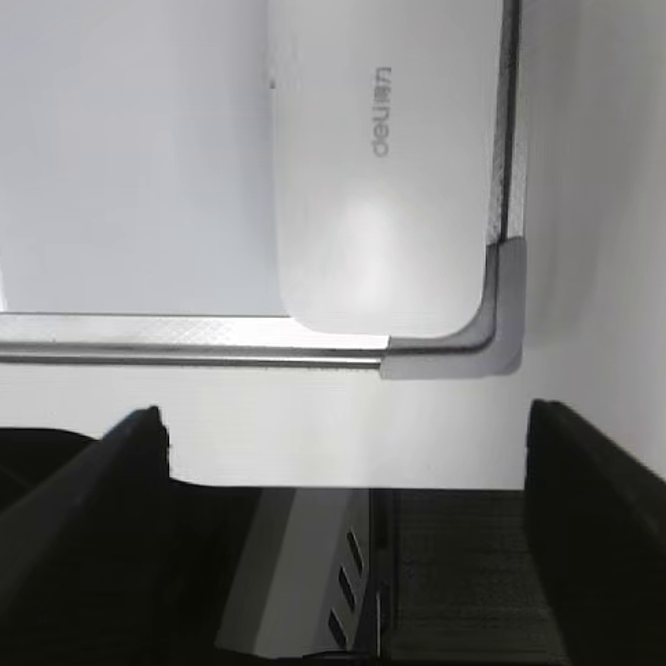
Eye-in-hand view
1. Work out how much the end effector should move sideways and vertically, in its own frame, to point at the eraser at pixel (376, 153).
Right 1.2 cm, up 3.0 cm.
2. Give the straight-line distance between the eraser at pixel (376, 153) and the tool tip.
11.5 cm.
